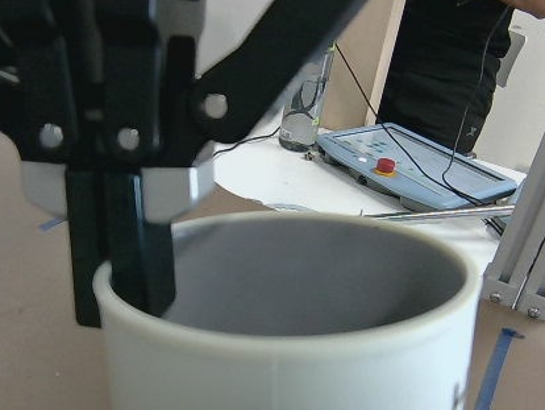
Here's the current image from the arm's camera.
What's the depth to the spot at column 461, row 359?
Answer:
10.9 cm or so.
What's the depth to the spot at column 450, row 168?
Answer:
106.8 cm or so.
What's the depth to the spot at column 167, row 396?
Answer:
10.0 cm or so.
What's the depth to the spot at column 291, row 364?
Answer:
9.0 cm or so.
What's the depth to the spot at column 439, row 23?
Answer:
144.9 cm or so.
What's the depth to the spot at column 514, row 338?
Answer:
51.4 cm or so.
